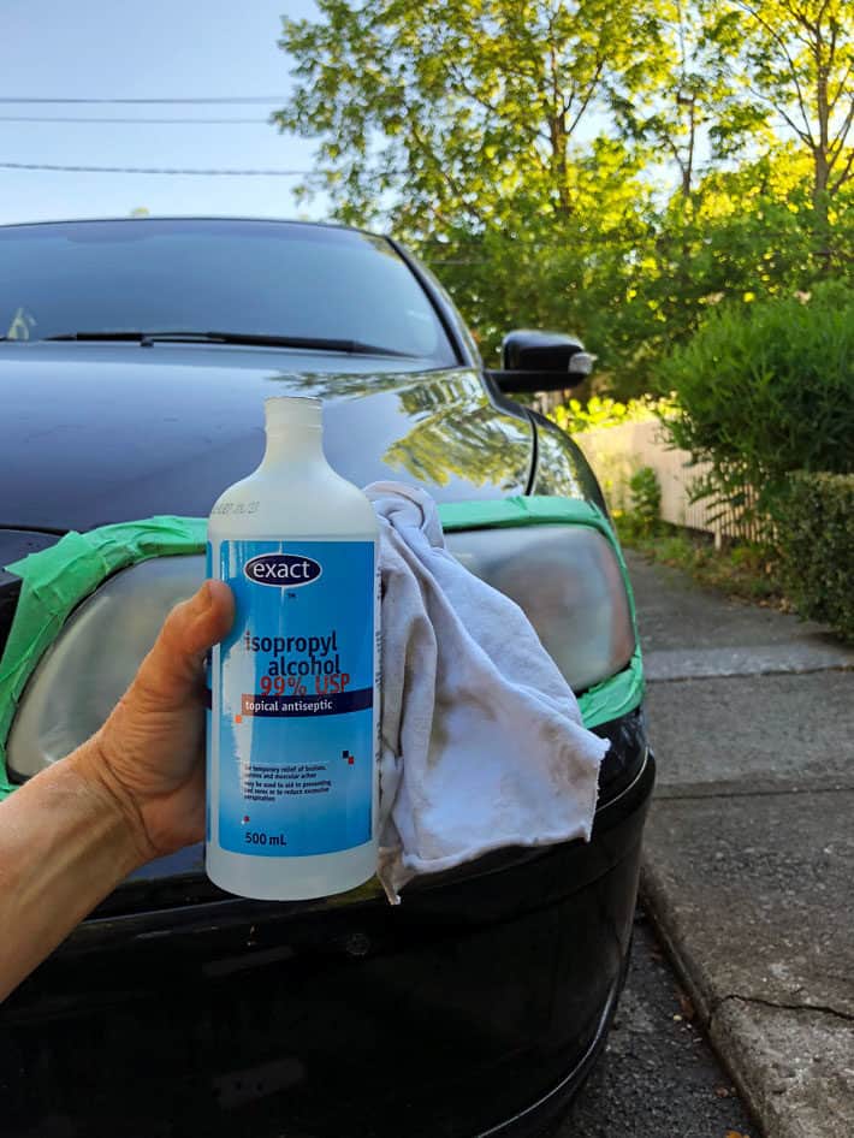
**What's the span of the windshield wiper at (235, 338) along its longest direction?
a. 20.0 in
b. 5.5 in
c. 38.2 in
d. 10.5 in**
a

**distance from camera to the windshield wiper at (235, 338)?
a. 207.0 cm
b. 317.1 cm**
a

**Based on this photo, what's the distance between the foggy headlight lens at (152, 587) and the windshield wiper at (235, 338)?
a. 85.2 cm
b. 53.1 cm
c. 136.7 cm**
a

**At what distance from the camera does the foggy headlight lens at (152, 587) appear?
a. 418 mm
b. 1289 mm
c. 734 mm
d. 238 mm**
b

